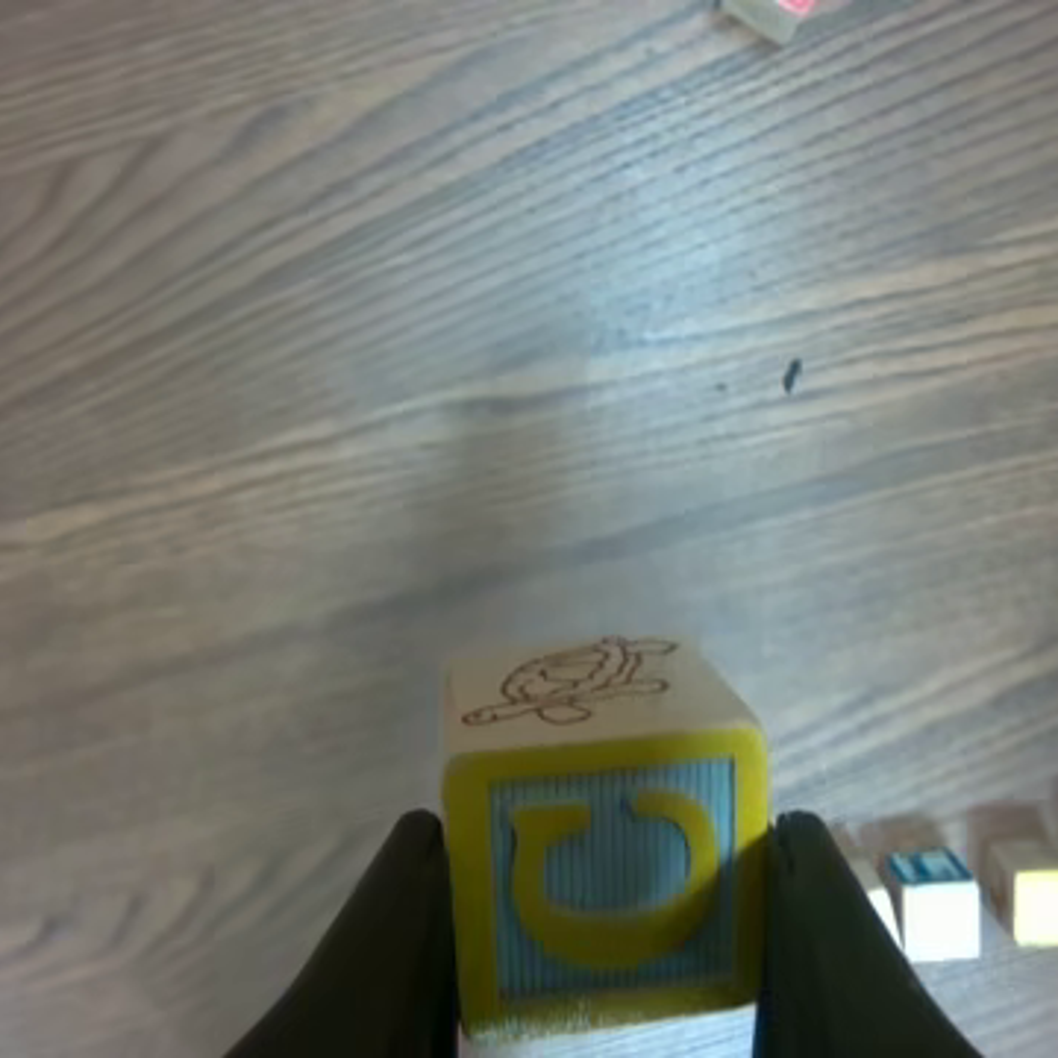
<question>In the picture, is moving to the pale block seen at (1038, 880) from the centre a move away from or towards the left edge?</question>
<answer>Away from</answer>
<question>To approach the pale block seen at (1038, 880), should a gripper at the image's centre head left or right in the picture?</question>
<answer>Right</answer>
